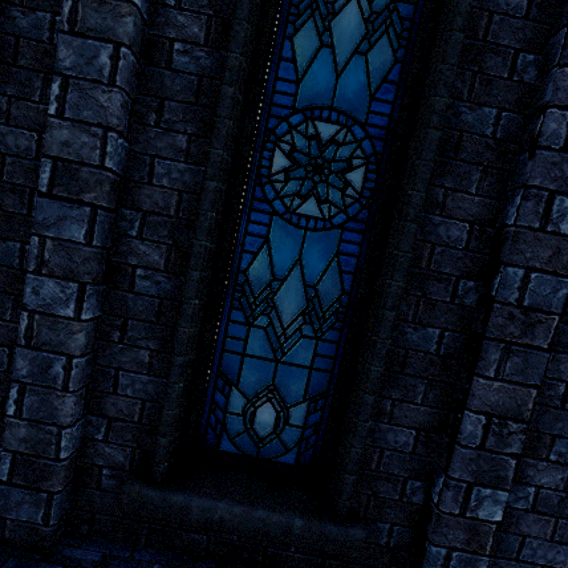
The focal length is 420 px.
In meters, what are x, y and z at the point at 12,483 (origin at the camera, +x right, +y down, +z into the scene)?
(-1.85, 1.36, 2.70)

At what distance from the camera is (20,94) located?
286 cm

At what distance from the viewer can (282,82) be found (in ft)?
10.4

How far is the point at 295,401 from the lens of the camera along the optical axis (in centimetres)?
327

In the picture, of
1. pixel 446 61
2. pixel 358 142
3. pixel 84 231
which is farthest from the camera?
pixel 358 142

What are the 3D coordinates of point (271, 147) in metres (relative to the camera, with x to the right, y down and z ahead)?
(-0.10, -0.98, 3.18)

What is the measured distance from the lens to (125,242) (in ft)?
9.61

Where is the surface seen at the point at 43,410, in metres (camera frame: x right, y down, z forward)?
(-1.60, 0.85, 2.69)

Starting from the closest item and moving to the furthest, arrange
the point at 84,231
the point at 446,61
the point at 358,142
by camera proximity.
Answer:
the point at 84,231
the point at 446,61
the point at 358,142

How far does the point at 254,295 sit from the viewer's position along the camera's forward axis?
3.22 meters

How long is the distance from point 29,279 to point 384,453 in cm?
271

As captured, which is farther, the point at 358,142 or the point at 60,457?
the point at 358,142

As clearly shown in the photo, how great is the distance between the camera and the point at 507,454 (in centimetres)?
282

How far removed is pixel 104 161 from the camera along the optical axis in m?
2.64

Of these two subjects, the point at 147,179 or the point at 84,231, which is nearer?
the point at 84,231

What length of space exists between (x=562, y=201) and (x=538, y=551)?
2389mm

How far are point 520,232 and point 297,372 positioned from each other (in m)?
1.77

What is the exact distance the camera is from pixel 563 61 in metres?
2.74

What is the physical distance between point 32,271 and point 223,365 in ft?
4.80

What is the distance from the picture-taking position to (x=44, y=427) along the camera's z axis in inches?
106

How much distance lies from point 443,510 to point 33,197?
3523 millimetres

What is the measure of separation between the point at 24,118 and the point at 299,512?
3334 mm

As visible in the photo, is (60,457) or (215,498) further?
(215,498)
